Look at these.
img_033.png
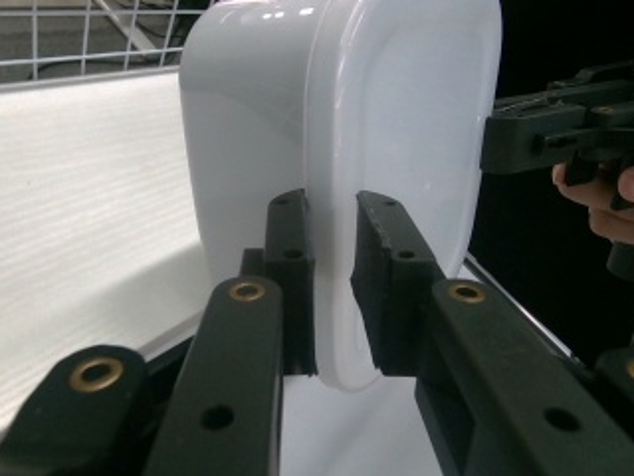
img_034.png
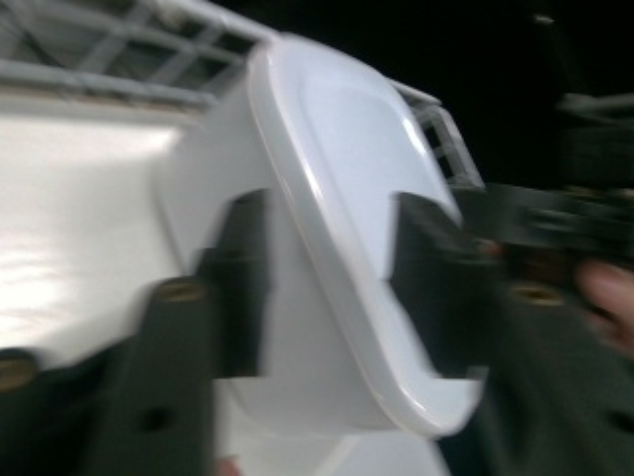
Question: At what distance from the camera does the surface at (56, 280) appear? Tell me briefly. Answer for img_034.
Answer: Around 28.7 cm.

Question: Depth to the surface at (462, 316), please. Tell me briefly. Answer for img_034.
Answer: Maybe 8.7 cm.

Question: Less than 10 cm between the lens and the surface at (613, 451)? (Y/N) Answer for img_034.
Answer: Y

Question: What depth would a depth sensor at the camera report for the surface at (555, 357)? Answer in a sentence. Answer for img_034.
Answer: It's 6.5 cm away.

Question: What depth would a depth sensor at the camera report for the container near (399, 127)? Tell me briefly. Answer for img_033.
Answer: 16.3 cm, roughly.

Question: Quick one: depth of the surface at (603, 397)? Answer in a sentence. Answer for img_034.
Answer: I'd say 5.8 cm.

